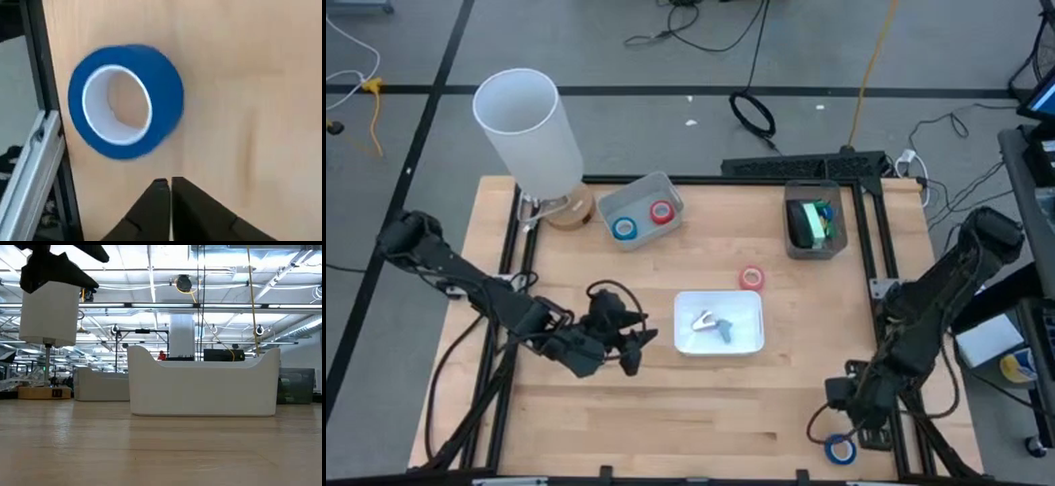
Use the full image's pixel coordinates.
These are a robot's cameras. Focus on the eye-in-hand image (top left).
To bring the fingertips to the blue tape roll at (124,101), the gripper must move 1.8 cm to the left, 0.8 cm up and 9.2 cm forward.
